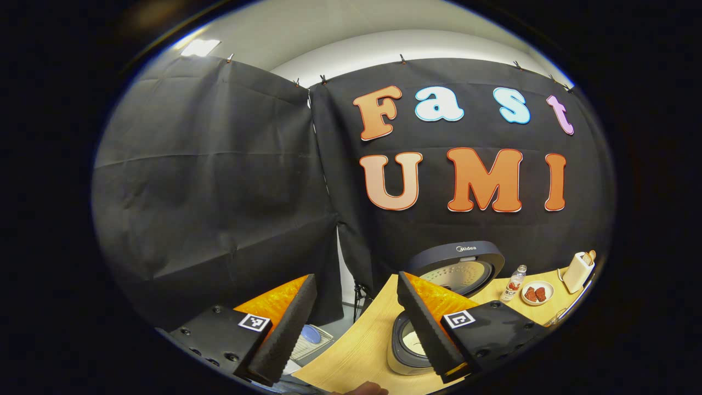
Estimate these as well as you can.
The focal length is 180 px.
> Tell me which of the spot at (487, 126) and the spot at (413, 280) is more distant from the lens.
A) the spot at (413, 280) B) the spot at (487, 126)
B) the spot at (487, 126)
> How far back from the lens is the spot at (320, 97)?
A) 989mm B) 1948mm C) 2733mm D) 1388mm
A) 989mm
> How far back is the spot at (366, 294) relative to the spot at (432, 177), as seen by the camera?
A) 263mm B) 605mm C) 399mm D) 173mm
C) 399mm
